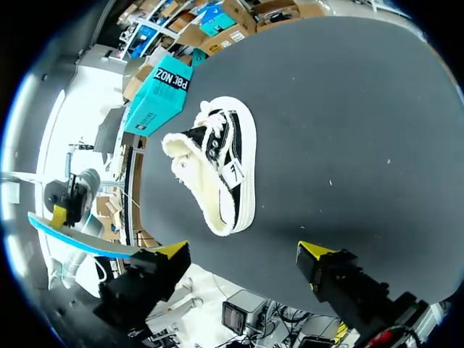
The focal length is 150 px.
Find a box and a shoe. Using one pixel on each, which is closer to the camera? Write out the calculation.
Box: at (160, 98), depth: about 37.6 cm
Shoe: at (213, 154), depth: about 20.2 cm
Compare the depths: 20.2 < 37.6
Answer: shoe
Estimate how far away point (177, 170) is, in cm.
23.3
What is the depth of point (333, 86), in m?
0.181
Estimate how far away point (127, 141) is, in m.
1.261
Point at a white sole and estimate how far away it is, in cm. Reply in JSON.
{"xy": [228, 103], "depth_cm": 25.3}
